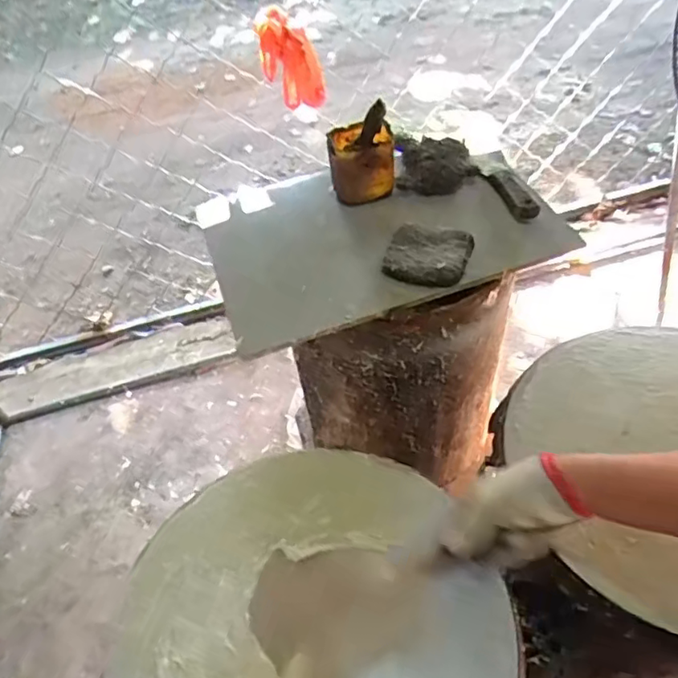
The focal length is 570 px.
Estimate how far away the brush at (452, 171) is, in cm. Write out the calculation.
Opposite edges: (402, 165), (538, 202)
Actual span across the line of sight ≈ 21.1 cm
Span in the image = √((538 - 402)² + (202 - 165)²) = 141 px
Distance from the camera = focal length · actual span / span in the image = 570 · 21.1 / 141 = 85.3 cm
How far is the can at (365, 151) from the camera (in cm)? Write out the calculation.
Opposite edges: (373, 103), (387, 196)
Actual span across the line of sight ≈ 13.7 cm
Span in the image = √((387 - 373)² + (196 - 103)²) = 94 px
Distance from the camera = focal length · actual span / span in the image = 570 · 13.7 / 94 = 83.1 cm
